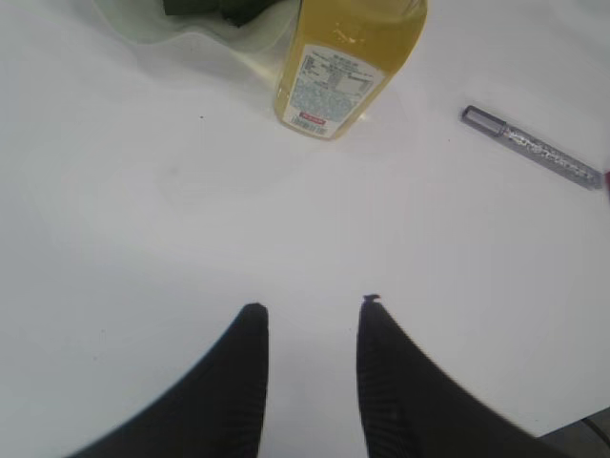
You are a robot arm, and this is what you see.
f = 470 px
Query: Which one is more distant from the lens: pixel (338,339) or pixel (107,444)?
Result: Pixel (338,339) sits farther back.
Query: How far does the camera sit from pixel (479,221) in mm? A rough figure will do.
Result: Depth: 365 millimeters.
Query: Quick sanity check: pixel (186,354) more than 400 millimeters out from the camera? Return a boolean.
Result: False
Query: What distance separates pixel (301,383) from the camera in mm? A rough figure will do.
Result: Pixel (301,383) sits about 325 millimeters away.
